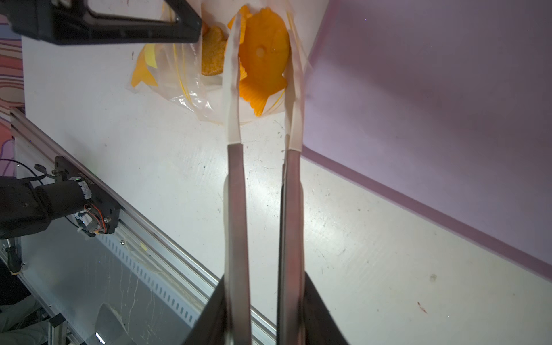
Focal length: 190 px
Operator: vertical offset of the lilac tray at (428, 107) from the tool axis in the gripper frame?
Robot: Up by 59 millimeters.
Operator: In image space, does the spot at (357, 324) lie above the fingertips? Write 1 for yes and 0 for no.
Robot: 0.
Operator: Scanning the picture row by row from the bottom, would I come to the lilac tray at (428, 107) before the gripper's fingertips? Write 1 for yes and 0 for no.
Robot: 0.
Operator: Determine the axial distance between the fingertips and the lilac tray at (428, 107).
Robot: 118 millimeters.
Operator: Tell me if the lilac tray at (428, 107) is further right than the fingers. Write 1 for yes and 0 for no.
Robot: 1
